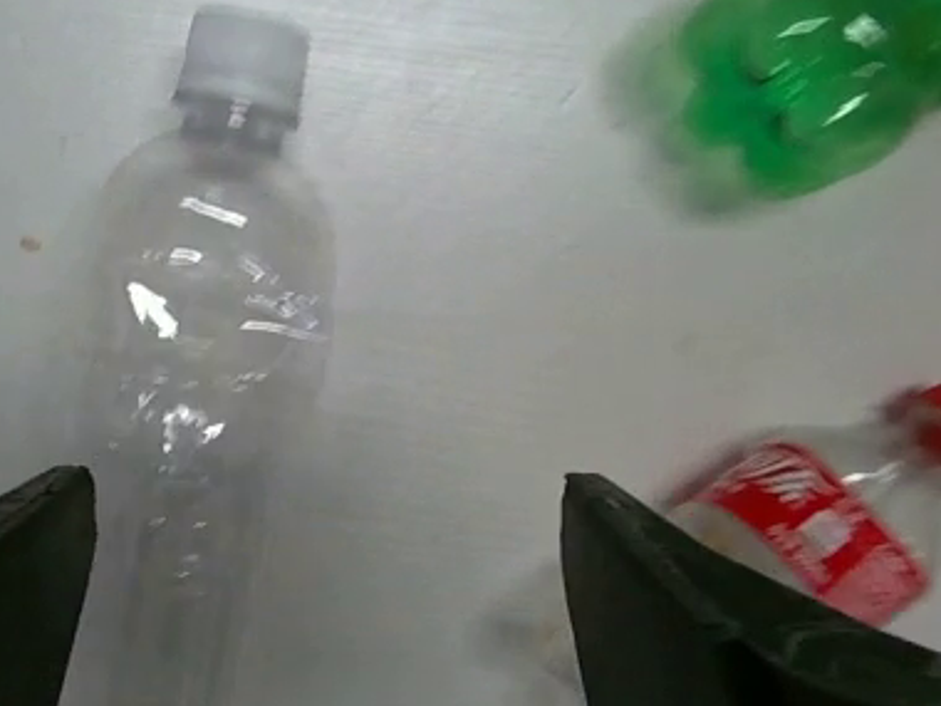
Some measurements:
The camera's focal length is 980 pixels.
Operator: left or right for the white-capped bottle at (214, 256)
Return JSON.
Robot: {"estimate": "left"}
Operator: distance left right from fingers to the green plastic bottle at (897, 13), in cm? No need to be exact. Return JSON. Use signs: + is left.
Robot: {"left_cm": -14}
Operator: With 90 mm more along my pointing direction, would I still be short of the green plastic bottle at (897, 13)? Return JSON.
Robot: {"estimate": true}
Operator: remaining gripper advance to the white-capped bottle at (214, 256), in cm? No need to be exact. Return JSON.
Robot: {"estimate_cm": 13}
